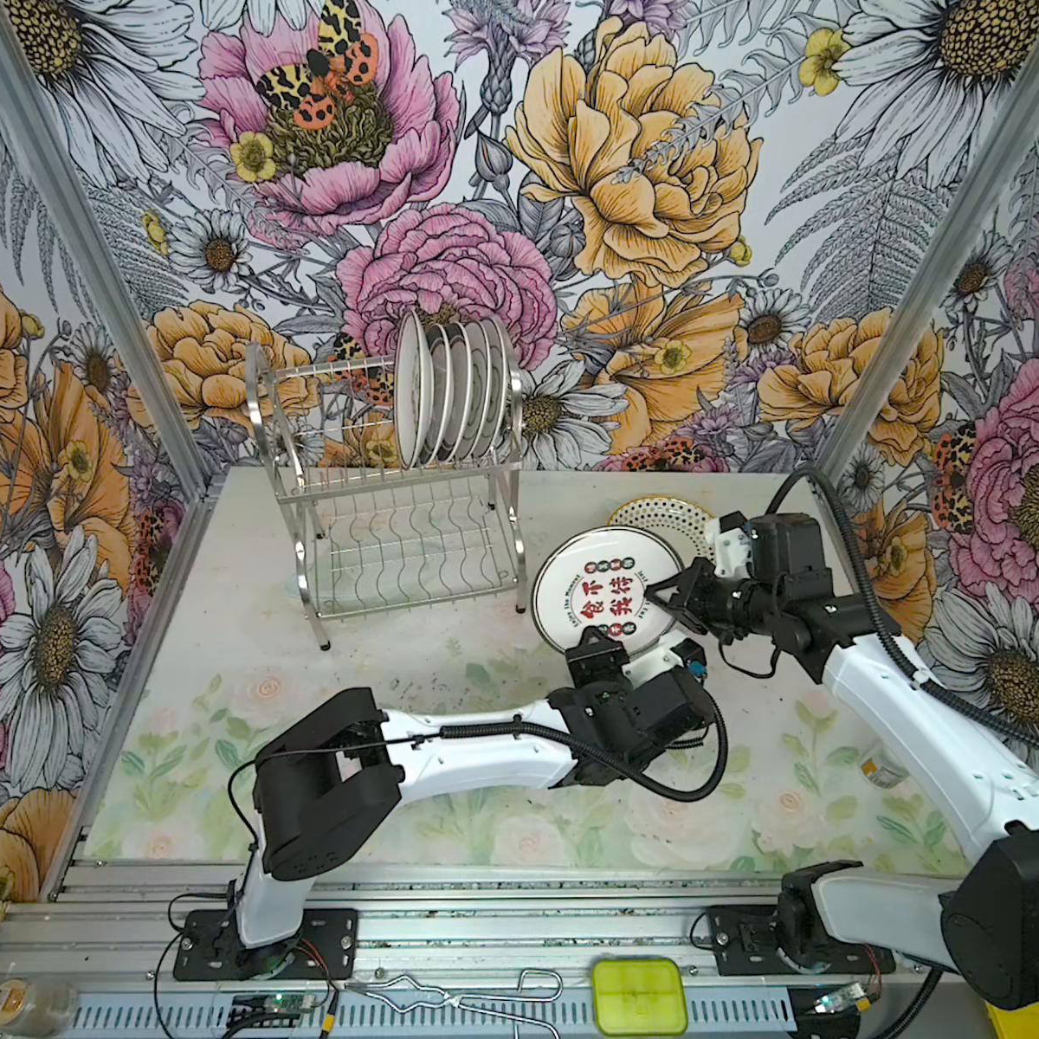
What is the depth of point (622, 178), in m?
0.88
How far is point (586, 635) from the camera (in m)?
0.81
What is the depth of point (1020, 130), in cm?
79.9
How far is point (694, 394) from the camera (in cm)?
114.6
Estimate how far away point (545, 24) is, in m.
0.76
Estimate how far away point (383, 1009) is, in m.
0.72
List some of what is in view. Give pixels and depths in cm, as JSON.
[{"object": "small green circuit board", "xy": [261, 1003], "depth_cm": 72.0}, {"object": "bent metal wire hook", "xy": [402, 991], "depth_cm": 72.7}, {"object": "green square lid box", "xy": [634, 997], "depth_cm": 70.5}]
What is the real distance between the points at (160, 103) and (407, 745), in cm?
82.6
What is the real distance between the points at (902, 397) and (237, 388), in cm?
109.9
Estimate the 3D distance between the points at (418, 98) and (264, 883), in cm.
86.9
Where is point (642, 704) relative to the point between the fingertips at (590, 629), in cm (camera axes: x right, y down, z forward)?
1.6, 4.2, -20.4
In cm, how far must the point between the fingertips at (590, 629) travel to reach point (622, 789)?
23.0
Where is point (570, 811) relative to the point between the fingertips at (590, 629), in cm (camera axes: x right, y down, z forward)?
-2.3, 23.9, 2.7
